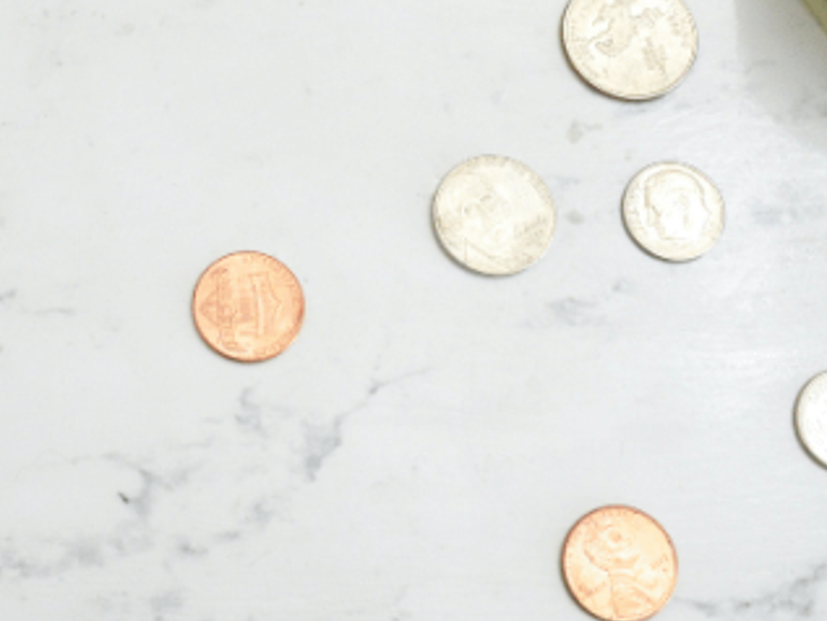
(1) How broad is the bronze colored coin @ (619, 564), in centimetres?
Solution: About 2 centimetres.
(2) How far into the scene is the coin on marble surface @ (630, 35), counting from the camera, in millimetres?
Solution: 294 millimetres.
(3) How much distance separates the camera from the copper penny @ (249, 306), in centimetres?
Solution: 28 centimetres from the camera.
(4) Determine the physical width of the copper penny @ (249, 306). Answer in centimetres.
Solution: 2 centimetres, roughly.
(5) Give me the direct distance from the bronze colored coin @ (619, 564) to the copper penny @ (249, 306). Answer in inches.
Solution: 3 inches
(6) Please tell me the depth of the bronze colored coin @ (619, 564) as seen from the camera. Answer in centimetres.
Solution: 28 centimetres from the camera.
